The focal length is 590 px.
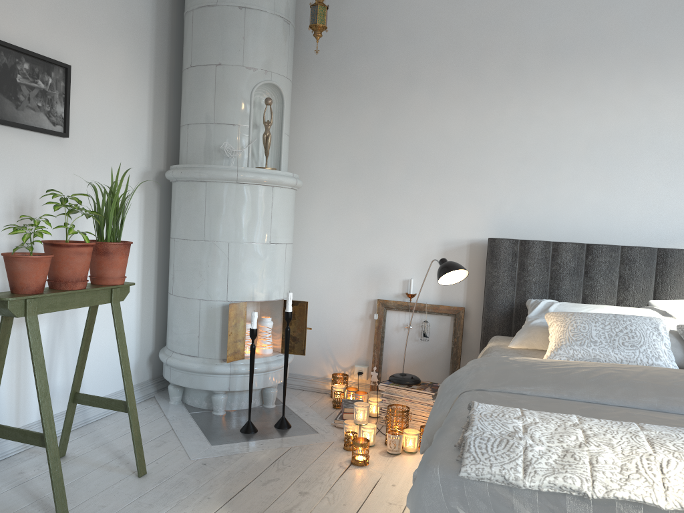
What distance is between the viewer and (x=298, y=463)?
2639mm

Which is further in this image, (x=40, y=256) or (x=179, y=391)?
(x=179, y=391)

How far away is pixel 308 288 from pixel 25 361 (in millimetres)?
1689

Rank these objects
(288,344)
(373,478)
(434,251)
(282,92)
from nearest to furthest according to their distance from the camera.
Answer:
(373,478) → (288,344) → (282,92) → (434,251)

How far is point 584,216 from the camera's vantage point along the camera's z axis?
10.7ft

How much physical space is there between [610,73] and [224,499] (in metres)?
2.85

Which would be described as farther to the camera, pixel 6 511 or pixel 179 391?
pixel 179 391

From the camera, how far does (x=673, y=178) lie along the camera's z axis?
10.2 feet

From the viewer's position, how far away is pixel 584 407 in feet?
6.05

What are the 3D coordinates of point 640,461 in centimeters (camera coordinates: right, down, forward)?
(66, 43, 131)

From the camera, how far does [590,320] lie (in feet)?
8.46

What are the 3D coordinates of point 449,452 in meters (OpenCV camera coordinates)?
(0.26, 0.46, 1.46)

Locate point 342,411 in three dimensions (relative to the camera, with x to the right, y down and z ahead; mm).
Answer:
(2, 784, 3228)

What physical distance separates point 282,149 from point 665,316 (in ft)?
6.99

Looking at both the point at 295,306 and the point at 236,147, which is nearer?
the point at 236,147

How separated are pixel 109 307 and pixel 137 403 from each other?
1.95 ft

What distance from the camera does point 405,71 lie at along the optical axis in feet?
11.6

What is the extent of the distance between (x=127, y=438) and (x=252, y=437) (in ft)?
1.93

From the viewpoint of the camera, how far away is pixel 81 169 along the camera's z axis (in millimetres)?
2883

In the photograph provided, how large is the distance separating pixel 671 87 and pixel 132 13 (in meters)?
2.86

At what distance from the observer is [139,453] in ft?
7.98

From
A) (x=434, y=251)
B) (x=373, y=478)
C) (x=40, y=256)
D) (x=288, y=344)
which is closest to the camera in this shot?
(x=40, y=256)

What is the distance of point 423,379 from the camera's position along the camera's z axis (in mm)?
3590
